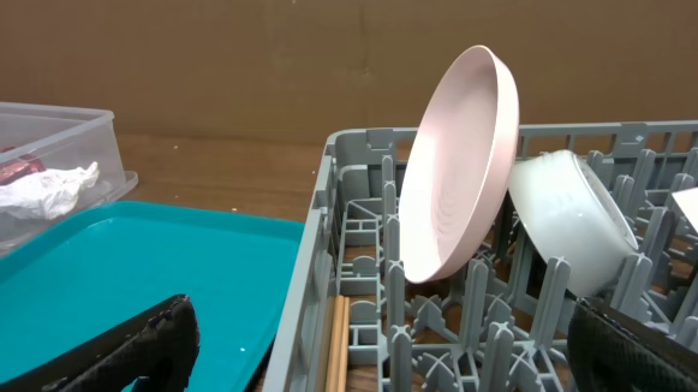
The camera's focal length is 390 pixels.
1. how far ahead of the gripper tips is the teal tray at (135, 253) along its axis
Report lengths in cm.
25.6 centimeters
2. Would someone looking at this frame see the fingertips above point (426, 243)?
no
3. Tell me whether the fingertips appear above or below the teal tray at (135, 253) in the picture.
below
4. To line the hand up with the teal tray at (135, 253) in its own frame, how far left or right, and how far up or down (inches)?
10.1 inches to the left, then 6.7 inches down
